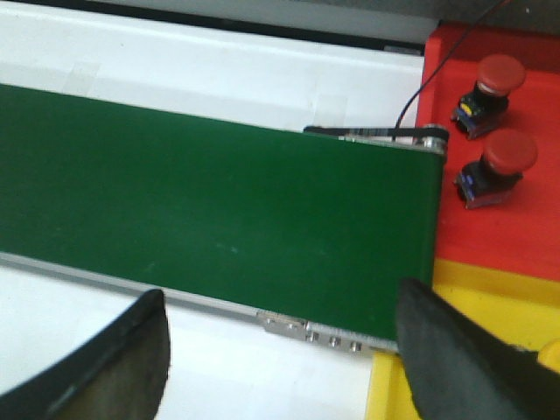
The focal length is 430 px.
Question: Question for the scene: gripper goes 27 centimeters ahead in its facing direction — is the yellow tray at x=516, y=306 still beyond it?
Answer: No

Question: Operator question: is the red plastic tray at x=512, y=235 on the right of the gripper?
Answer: Yes

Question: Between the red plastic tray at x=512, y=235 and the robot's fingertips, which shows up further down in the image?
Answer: The robot's fingertips

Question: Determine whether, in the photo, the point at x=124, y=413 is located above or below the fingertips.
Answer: Below

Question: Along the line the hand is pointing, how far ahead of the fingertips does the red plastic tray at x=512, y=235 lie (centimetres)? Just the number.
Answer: 23.7

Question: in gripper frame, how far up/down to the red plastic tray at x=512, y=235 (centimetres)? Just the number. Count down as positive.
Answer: 8.6

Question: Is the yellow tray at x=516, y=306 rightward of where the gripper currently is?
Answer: Yes

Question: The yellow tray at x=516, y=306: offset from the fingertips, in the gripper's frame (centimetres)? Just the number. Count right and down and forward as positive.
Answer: [18.4, 12.8, 19.5]

